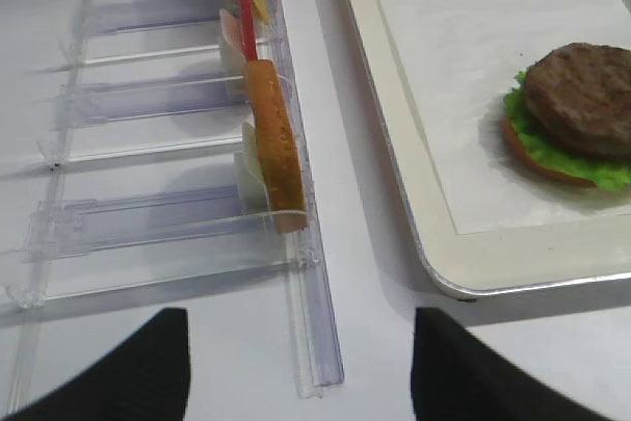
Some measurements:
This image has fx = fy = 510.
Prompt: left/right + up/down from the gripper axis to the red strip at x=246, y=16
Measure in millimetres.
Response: The alignment correction needed for the red strip at x=246, y=16 in the tool frame is 34 mm to the left and 76 mm up.

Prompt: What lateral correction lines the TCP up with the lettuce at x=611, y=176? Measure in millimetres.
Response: Best guess: 203 mm to the right.

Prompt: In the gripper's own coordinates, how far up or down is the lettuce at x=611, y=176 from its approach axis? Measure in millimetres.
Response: The up/down offset of the lettuce at x=611, y=176 from the tool axis, in the gripper frame, is 21 mm down.

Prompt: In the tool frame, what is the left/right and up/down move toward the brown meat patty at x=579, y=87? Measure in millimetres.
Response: The gripper should go 190 mm to the right and 31 mm up.

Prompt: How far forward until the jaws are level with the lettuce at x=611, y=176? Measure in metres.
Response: Around 0.216 m to go.

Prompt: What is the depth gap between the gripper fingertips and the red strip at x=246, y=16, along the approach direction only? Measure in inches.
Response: Roughly 10.8 in.

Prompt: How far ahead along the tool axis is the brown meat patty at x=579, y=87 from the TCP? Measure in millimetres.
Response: 251 mm more.

